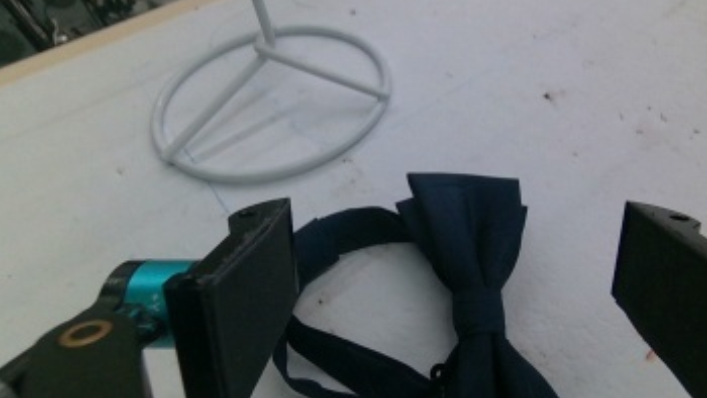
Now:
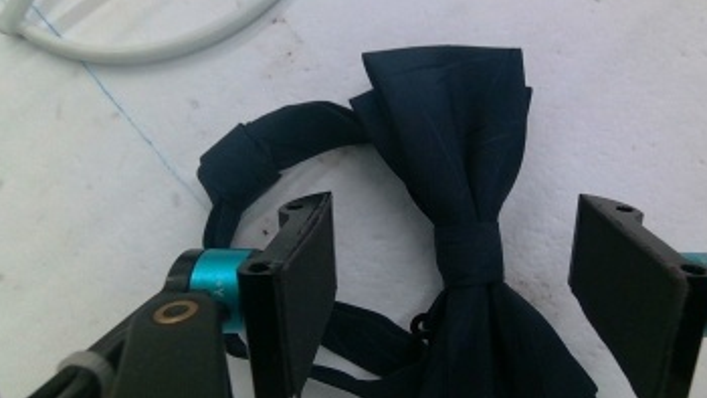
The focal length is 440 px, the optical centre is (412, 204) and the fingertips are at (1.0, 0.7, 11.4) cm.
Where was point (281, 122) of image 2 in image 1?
[344, 218]
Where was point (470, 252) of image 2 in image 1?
[478, 309]
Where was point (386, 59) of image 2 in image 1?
[423, 177]
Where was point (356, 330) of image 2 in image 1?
[387, 379]
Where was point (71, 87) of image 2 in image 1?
[196, 197]
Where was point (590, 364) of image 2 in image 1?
out of view
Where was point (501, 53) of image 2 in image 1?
[504, 181]
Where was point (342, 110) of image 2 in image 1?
[390, 213]
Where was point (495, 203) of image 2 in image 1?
[500, 277]
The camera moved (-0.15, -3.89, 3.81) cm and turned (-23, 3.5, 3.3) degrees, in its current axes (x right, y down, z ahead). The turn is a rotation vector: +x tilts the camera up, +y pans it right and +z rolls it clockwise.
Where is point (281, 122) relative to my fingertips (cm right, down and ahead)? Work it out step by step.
Match in image 1: (344, 218)
Lens distortion: small
With the camera's turn undone = (344, 218) rotated by (23, -3.5, -3.3) degrees = (306, 38)
Parallax in y = 38 - 122 = -84 px
Pixels from centre = 38 - 204 = -166 px
Depth = (focal length * move down - pixels from centre * move ahead) / parallax = (440 * (-3.89) - (-166) * 3.81) / (-84) = (-1711.6 - (-632.46)) / (-84) = -1079.14 / (-84) = 12.8 cm
Right of the camera = (x - centre x) * depth / focal length = (281 - 412) * 12.8 / 440 = -3.8 cm
Down from the camera = (y - centre y) * depth / focal length = (122 - 204) * 12.8 / 440 = -2.4 cm
Offset = (right, down, depth) - fingertips = (-3.8, -2.4, 12.8) - (1.0, 0.7, 11.4) = (-4.8, -3.1, 1.4) cm
If I closed now, would that point be between the fingertips? no
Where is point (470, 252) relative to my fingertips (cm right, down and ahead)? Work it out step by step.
Match in image 1: (478, 309)
Lens distortion: small
With the camera's turn undone = (478, 309) rotated by (23, -3.5, -3.3) degrees = (450, 127)
Parallax in y = 127 - 252 = -125 px
Pixels from centre = 127 - 204 = -77 px
Depth = (focal length * move down - pixels from centre * move ahead) / parallax = (440 * (-3.89) - (-77) * 3.81) / (-125) = (-1711.6 - (-293.37)) / (-125) = -1418.23 / (-125) = 11.3 cm
Right of the camera = (x - centre x) * depth / focal length = (470 - 412) * 11.3 / 440 = 1.5 cm
Down from the camera = (y - centre y) * depth / focal length = (252 - 204) * 11.3 / 440 = 1.2 cm
Offset = (right, down, depth) - fingertips = (1.5, 1.2, 11.3) - (1.0, 0.7, 11.4) = (0.5, 0.5, -0.1) cm
If I closed now, would that point be between the fingertips? yes
